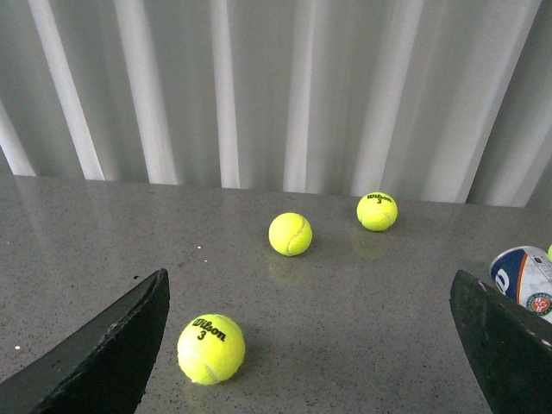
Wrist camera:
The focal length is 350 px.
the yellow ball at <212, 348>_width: 6.6cm
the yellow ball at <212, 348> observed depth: 32.1cm
